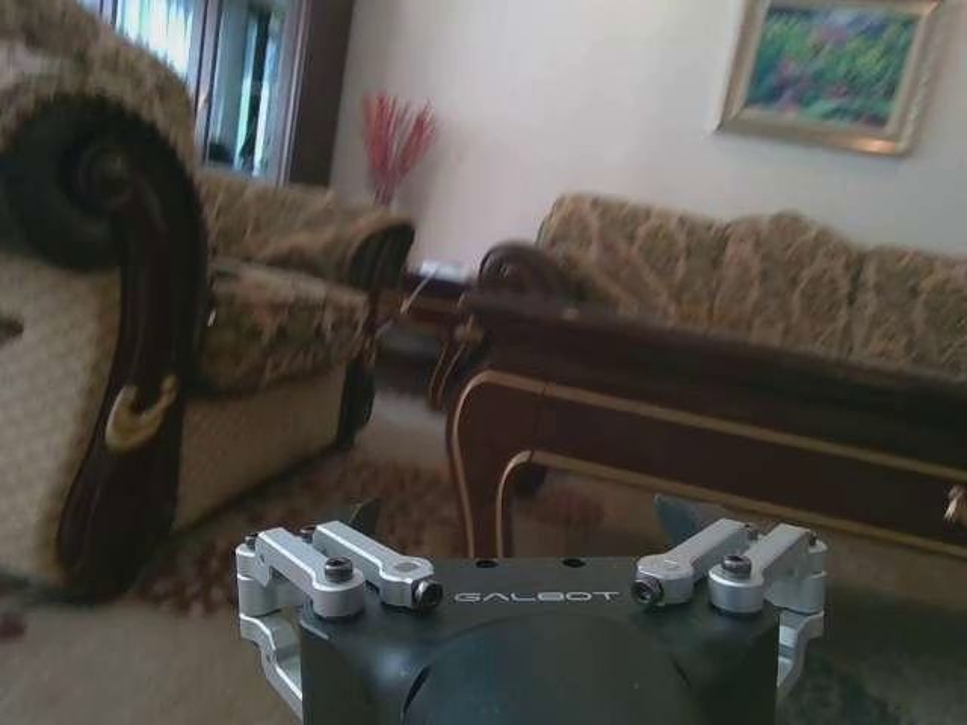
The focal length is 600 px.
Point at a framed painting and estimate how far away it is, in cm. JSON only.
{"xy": [827, 71], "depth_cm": 249.6}
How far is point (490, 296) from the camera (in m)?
0.730
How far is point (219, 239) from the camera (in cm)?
146.9
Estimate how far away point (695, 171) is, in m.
2.645
